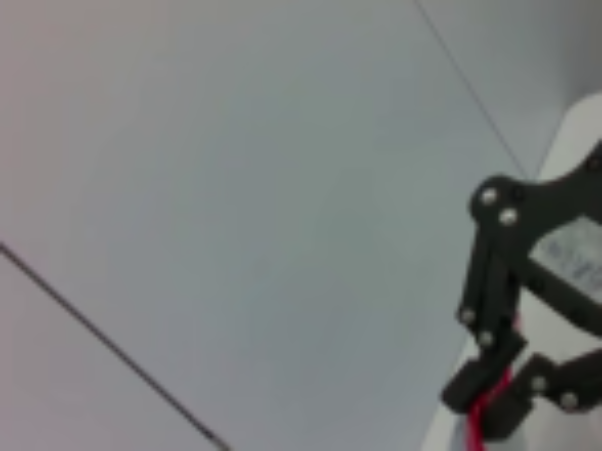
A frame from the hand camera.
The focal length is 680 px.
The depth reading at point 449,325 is 606 millimetres.
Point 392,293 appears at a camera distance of 556 millimetres.
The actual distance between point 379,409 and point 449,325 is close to 119 millimetres.
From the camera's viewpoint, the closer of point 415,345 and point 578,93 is point 415,345.
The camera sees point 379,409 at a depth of 527 millimetres.
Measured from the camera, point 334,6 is 549 millimetres away.
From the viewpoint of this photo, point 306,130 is 509 millimetres away.
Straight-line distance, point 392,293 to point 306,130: 152 millimetres.
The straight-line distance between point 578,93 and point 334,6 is 420 millimetres.
